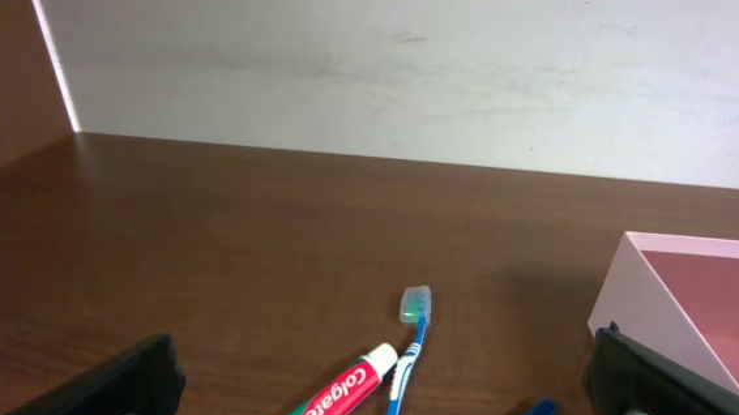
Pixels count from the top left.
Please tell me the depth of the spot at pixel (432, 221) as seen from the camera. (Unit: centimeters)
48.1 cm.
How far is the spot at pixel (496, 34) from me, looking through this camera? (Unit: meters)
0.528 m.
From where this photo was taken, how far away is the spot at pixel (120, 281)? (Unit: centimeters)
38.0 cm.
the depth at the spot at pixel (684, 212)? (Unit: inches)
20.4 in.
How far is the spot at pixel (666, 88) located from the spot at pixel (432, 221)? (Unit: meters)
0.360 m.
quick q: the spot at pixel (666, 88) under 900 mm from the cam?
Yes.
